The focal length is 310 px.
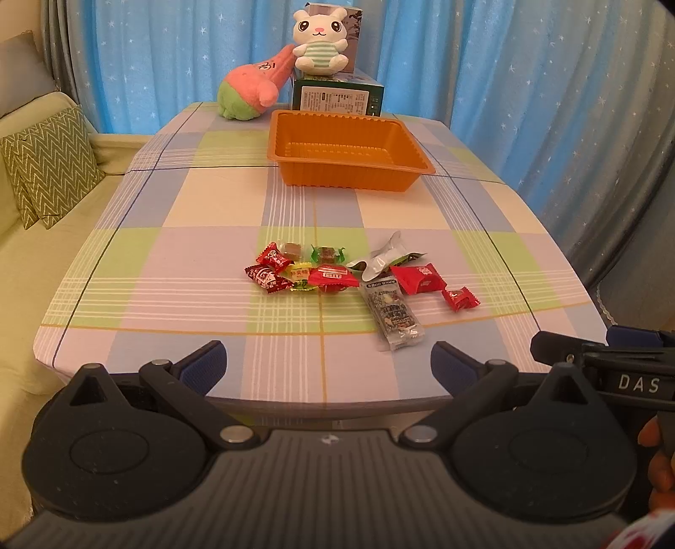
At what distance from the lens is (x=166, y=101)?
1.042m

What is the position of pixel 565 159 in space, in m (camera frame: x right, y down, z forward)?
(0.914, -0.416, 0.911)

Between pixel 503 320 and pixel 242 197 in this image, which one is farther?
pixel 242 197

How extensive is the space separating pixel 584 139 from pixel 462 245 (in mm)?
950

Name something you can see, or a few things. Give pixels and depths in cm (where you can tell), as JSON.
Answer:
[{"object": "table", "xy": [211, 211], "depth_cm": 44.2}, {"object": "pale green sofa", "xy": [25, 261]}, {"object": "zigzag cushion", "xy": [50, 165]}]

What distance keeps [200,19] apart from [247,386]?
114.6cm

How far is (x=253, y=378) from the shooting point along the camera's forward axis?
27.6 cm

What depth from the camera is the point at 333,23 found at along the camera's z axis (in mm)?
555

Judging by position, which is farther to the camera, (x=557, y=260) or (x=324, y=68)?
(x=324, y=68)

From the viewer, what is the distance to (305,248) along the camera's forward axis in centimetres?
40.8

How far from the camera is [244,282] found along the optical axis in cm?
35.7

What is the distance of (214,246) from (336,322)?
0.616 feet

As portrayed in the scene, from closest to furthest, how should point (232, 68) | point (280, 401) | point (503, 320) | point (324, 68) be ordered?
point (280, 401), point (503, 320), point (324, 68), point (232, 68)

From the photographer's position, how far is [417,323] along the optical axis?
0.318 metres

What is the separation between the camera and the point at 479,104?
899mm

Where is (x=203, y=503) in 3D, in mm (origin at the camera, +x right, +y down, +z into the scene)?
(-21, 40, 39)

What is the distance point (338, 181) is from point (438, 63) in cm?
66.8

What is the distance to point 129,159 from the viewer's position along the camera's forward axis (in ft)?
3.467
